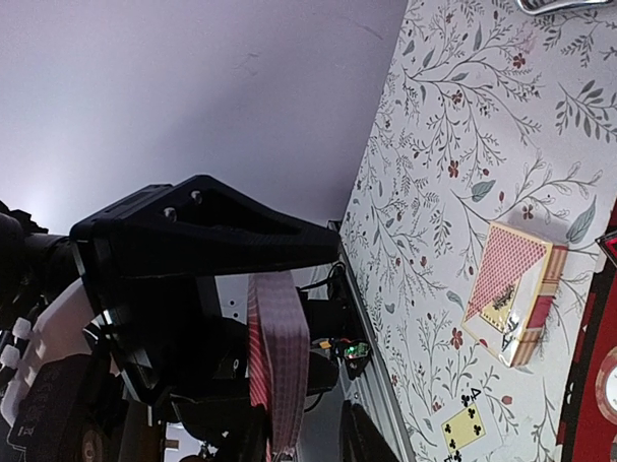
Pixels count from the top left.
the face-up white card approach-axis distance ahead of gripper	93 millimeters
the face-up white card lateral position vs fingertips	146 millimeters right
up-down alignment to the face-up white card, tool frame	167 millimeters down
